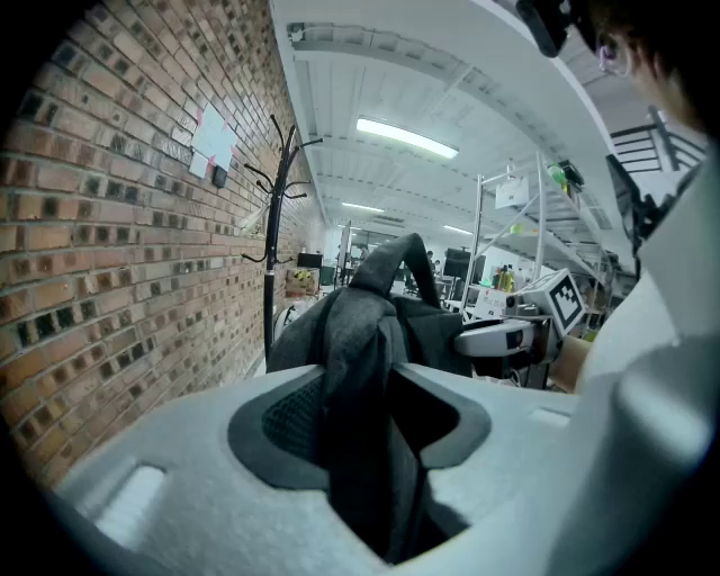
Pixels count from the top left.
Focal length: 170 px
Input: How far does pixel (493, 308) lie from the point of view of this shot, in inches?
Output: around 41.6 inches
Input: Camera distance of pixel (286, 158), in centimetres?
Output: around 65.9 centimetres
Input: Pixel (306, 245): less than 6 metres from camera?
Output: yes
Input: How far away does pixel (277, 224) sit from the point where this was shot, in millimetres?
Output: around 743 millimetres
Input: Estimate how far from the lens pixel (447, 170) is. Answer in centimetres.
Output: around 254.5 centimetres
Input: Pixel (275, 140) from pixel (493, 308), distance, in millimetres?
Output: around 2133 millimetres
